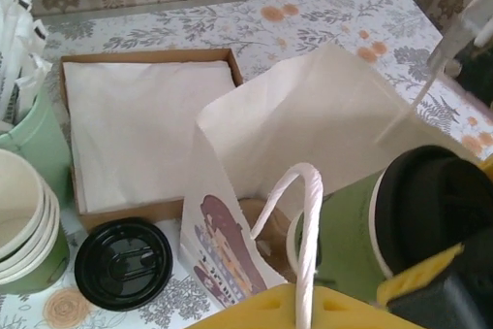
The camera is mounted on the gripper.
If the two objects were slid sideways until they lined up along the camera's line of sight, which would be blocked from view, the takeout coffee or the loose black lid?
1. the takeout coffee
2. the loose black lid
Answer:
2.
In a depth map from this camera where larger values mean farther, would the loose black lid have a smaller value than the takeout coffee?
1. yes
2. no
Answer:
2.
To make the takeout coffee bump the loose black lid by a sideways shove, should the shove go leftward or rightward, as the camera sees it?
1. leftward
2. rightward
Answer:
1.
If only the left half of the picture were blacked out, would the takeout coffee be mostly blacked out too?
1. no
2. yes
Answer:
1.
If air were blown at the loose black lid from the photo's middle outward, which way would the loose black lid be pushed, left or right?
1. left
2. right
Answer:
1.
